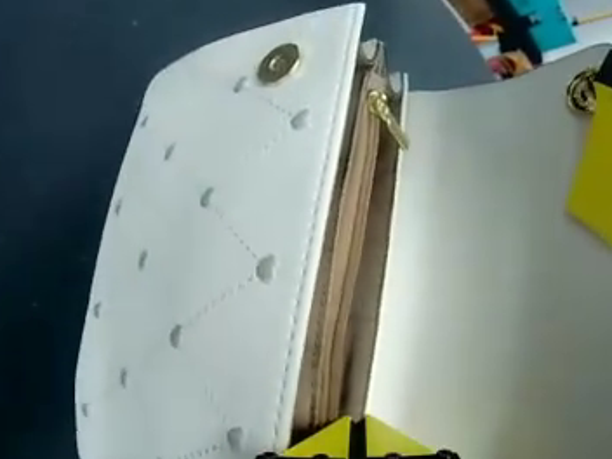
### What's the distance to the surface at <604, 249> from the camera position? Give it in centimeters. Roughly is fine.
It's about 8 cm away.

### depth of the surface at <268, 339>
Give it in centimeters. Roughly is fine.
It's 10 cm away.

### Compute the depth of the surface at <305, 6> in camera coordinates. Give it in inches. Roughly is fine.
Roughly 12 in.

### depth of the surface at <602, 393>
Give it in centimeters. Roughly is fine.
I'd say 7 cm.

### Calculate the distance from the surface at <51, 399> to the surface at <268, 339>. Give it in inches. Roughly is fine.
approx 6 in

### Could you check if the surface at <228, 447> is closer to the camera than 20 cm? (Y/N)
Y

